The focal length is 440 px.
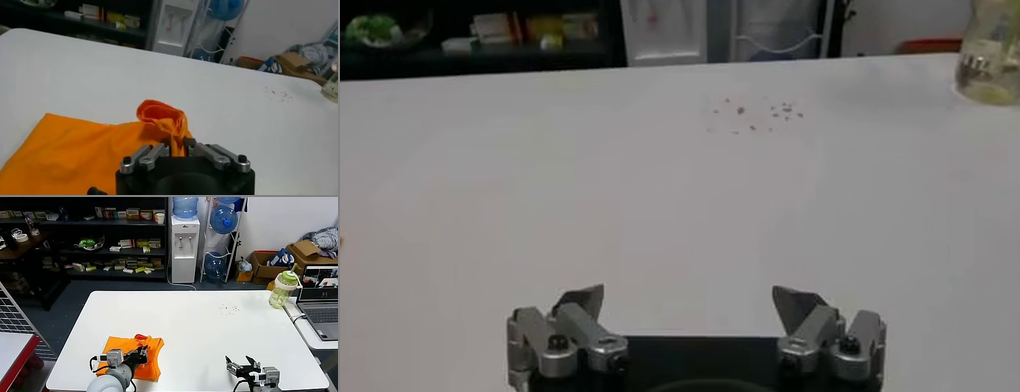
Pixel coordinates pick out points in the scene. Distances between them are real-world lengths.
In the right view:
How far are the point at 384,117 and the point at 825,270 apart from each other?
577 millimetres

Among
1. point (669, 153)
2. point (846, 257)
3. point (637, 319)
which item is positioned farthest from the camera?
point (669, 153)

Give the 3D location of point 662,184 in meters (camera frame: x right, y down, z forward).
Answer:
(-0.017, -0.011, 0.422)

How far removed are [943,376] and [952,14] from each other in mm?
2044

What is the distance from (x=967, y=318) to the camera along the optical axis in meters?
0.290

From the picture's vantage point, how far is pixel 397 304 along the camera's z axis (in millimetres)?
321

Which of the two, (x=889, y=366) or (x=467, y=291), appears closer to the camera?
(x=889, y=366)

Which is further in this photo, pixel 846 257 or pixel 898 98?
pixel 898 98

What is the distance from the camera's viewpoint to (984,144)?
0.447m

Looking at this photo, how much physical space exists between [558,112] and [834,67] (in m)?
0.382

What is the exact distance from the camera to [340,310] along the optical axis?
12.51 inches

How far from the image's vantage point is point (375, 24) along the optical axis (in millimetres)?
1698

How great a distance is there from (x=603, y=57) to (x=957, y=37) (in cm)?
150.3

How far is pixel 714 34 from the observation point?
191.6 centimetres

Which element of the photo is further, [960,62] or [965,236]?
[960,62]

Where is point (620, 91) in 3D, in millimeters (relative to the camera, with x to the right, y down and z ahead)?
(-81, -143, 595)

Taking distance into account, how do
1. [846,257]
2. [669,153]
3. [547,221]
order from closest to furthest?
1. [846,257]
2. [547,221]
3. [669,153]

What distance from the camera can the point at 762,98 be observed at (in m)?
0.554

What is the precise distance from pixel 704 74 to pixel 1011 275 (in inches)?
16.90

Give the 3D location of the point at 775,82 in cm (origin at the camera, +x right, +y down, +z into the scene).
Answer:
(12.7, -15.1, 58.8)

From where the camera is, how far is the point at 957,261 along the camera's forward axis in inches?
12.89

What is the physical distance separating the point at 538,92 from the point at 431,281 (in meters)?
0.342

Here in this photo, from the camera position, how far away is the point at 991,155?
1.417 feet
